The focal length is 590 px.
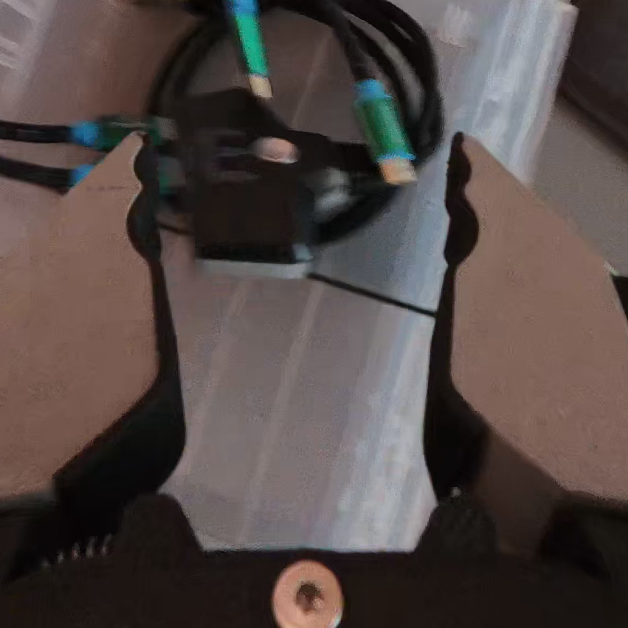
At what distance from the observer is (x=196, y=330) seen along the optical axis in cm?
29.2

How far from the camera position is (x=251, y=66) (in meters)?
0.223

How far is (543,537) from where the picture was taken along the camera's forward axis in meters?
0.071

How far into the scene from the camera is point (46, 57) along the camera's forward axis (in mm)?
248

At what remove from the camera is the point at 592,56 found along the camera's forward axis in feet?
0.861

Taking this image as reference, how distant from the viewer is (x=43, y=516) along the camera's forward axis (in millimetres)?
66

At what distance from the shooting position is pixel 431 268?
284 mm

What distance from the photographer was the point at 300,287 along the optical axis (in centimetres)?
28.7
